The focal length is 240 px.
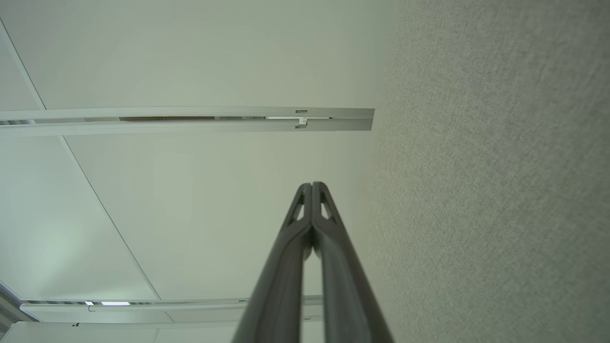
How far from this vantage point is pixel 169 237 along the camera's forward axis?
40.19 inches

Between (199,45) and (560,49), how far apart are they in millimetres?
692

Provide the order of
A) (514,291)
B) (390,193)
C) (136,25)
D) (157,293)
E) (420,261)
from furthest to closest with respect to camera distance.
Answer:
1. (157,293)
2. (136,25)
3. (390,193)
4. (420,261)
5. (514,291)

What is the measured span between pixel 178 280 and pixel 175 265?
13.0cm

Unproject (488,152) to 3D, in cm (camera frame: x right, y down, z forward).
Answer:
(12.7, -1.2, 16.1)

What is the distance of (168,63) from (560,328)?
2.668ft

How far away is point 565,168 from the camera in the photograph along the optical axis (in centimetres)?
11.4

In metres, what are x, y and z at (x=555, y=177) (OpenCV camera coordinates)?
(0.133, 0.004, 0.119)

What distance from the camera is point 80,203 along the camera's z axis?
3.013 ft

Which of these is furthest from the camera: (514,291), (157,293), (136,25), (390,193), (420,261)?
(157,293)

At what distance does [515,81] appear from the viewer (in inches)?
5.52

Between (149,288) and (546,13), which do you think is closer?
(546,13)

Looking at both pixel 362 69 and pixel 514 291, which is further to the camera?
pixel 362 69

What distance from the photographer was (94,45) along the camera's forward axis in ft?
1.95

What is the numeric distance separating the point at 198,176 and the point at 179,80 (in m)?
0.34

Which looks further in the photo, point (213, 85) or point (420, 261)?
point (213, 85)

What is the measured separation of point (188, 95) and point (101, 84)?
0.25 meters

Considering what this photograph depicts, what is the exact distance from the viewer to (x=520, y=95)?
13.7cm

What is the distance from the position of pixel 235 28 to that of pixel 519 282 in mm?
690

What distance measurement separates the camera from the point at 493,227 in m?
0.16

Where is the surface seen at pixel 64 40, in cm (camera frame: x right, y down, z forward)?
(-63.8, -34.3, 58.4)

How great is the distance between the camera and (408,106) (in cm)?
27.1

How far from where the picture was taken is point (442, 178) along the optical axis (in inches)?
8.23
